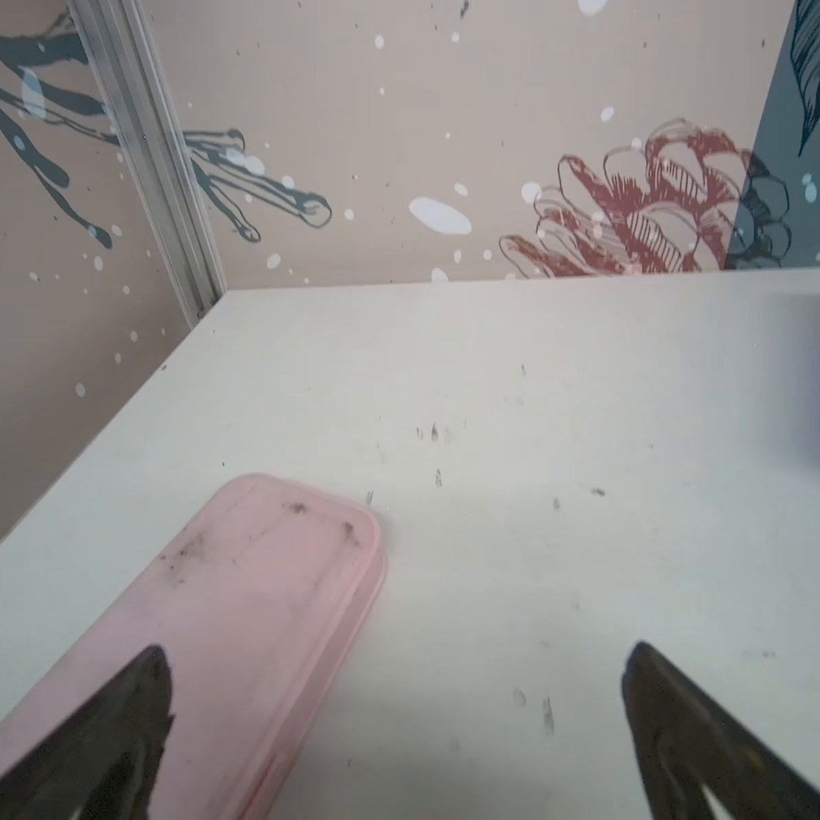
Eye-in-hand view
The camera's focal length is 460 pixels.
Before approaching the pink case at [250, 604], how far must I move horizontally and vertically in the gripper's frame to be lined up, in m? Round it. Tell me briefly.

Shift 0.05 m left and 0.06 m down.

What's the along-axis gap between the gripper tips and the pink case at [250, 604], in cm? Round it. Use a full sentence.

Depth-wise, along the approach, the pink case at [250, 604] lies in front of the fingers by 6 cm.

